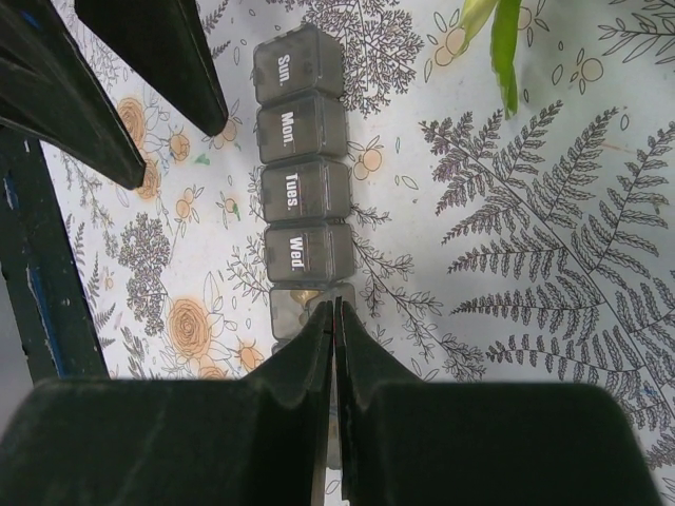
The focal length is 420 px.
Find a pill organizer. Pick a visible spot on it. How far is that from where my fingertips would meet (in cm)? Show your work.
Where the fingertips would meet: pixel (334, 311), depth: about 14.9 cm
Pill organizer: pixel (299, 60), depth: about 18.1 cm
Ahead = object depth - fingertip depth = 18.1 - 14.9 = 3.2 cm
Right of the fingertips: about -1.6 cm
Down from the fingertips: about -10.6 cm
Straight-line distance = sqrt(ahead^2 + right^2 + down^2) = sqrt(3.2^2 + (-1.6)^2 + (-10.6)^2) = 11.2 cm
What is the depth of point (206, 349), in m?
0.26
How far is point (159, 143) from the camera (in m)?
0.27
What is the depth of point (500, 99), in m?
0.16
